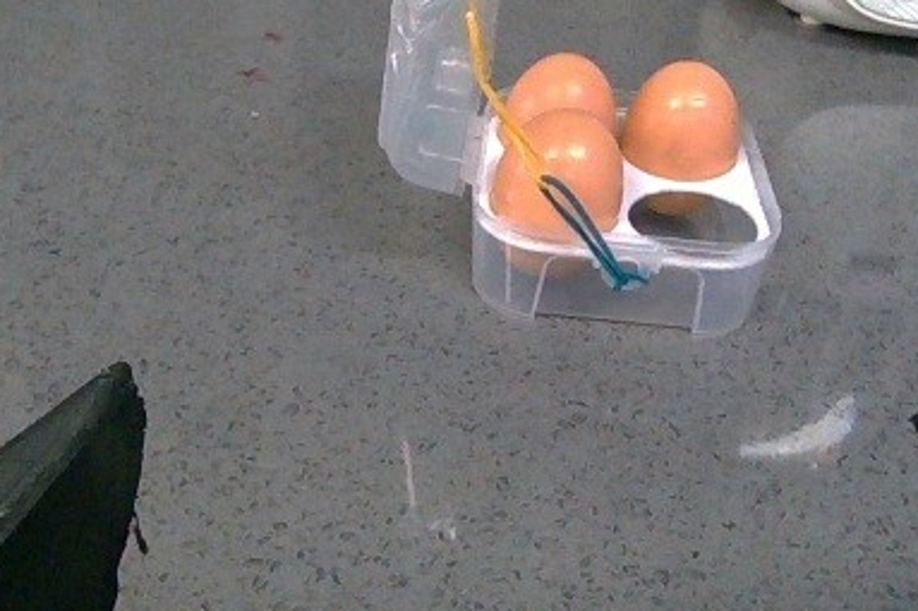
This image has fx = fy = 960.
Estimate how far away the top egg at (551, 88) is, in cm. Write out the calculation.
True size ≈ 3.5 cm
Opposite edges: (515, 84), (613, 95)
Size in the image = √((613 − 515)² + (95 − 84)²) = 99 px
Depth = focal length × true size / size in the image = 960 × 3.5 / 99 = 33.9 cm
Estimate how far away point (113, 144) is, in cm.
39.9
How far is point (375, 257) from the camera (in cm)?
34.0
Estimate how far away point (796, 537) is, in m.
0.245
